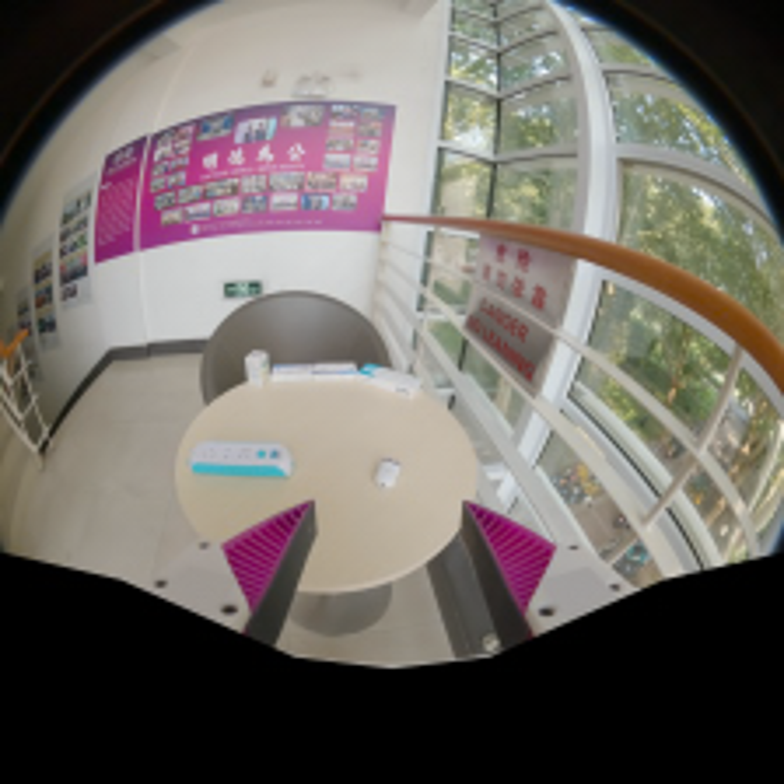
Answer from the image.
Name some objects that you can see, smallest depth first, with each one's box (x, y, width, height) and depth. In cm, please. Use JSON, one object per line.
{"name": "small white box", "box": [374, 458, 25, 28], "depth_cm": 49.6}
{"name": "small white box", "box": [245, 350, 25, 35], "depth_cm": 68.2}
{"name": "small white box", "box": [273, 364, 39, 18], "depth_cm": 74.1}
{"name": "small white box", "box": [312, 364, 45, 18], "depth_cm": 76.6}
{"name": "gray chair", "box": [200, 290, 188, 112], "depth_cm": 130.4}
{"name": "green exit sign", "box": [224, 280, 38, 18], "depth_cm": 225.8}

